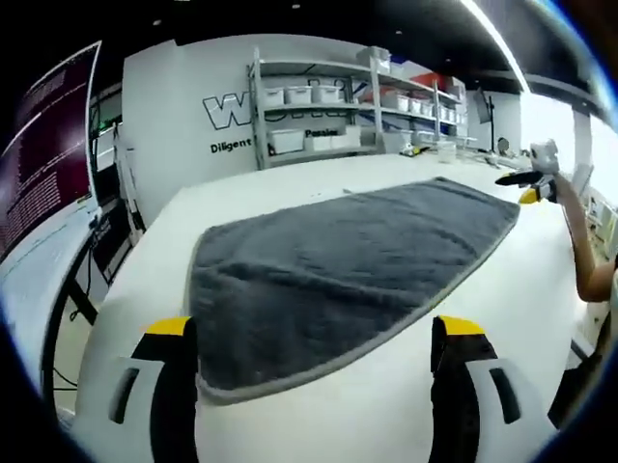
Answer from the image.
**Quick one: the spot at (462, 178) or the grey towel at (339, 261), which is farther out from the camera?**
spot at (462, 178)

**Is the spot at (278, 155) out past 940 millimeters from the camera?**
yes

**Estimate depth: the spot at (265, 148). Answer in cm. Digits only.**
195.2

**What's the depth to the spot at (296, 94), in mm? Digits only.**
1956

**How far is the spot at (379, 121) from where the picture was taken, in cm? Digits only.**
228.2

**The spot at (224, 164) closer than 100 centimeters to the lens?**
no

